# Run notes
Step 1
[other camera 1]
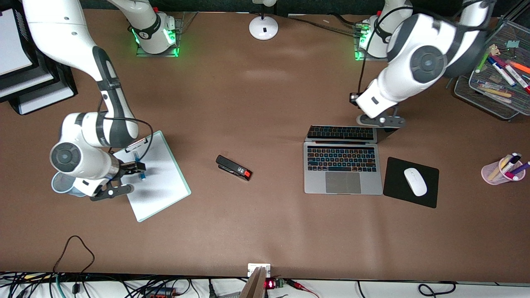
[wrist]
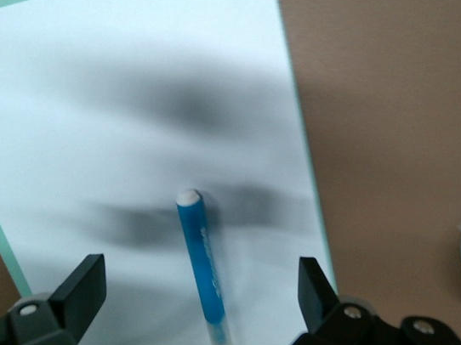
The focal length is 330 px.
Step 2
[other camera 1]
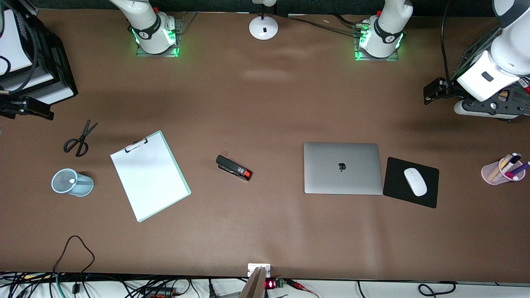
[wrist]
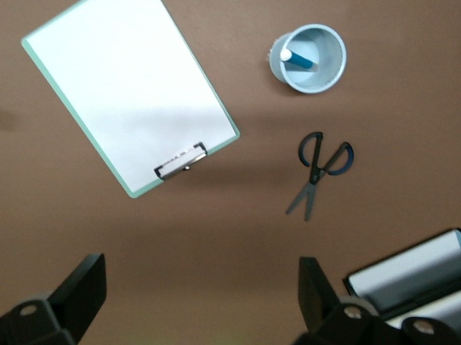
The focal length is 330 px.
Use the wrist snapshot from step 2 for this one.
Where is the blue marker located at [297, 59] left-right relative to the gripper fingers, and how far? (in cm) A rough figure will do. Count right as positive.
11
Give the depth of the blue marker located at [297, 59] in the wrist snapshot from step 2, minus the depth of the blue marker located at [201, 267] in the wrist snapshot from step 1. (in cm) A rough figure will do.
23
